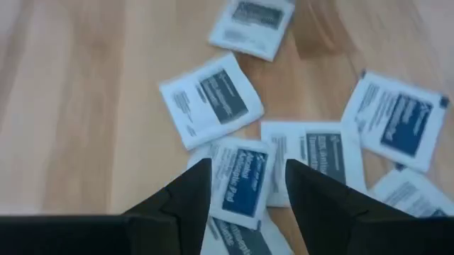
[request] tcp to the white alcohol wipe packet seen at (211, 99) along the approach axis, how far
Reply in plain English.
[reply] 5.4 centimeters from the fingertips.
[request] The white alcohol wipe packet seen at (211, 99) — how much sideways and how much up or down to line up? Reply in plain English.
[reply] Translate 2.2 centimeters left and 2.0 centimeters up.
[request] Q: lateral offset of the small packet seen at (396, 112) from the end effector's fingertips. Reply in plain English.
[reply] Something like 9.0 centimeters right.
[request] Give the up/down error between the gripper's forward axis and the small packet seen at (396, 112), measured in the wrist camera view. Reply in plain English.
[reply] 1.7 centimeters up in the wrist view.
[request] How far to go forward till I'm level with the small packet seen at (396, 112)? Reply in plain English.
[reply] I'd say 3.7 centimeters.
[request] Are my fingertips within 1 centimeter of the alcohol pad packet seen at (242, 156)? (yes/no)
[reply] no
